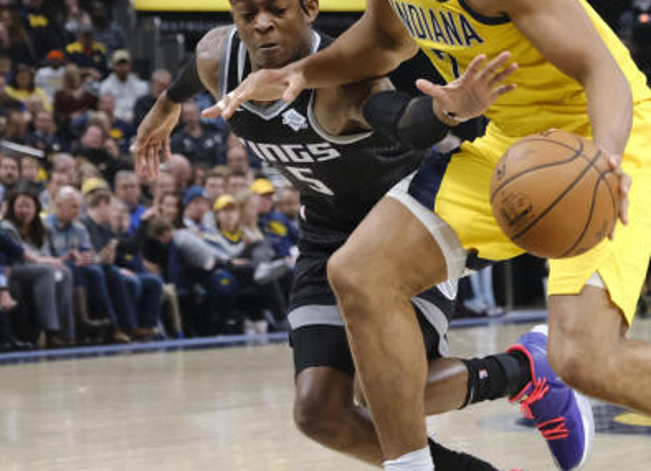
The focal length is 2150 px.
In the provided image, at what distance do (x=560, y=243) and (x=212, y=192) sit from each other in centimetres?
1166

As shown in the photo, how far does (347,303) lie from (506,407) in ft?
15.2

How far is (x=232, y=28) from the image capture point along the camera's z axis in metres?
5.61

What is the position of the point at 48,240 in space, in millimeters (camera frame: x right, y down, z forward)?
(-1864, 31, 14616)

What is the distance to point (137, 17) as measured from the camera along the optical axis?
20403mm

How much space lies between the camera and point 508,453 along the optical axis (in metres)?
7.10

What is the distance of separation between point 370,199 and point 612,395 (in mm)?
1318

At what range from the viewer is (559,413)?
527cm

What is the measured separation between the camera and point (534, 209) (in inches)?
166

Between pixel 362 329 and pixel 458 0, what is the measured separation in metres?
0.73

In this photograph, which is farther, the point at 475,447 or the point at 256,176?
the point at 256,176

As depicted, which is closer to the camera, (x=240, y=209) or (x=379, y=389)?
(x=379, y=389)

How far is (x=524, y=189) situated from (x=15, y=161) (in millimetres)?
11150

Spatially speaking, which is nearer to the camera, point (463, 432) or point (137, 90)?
point (463, 432)

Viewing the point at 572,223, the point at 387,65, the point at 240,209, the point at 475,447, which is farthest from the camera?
the point at 240,209

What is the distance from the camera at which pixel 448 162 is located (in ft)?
15.8

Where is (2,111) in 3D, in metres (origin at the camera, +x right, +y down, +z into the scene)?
(-2.53, -0.97, 16.94)

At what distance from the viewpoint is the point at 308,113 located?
5.30 meters

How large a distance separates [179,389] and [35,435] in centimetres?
217

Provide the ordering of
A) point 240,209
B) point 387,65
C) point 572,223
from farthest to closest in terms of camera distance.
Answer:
1. point 240,209
2. point 387,65
3. point 572,223

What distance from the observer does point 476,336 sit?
539 inches

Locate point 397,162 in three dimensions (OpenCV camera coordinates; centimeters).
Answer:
(18, -18, 541)

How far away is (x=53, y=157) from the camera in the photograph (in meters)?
16.2
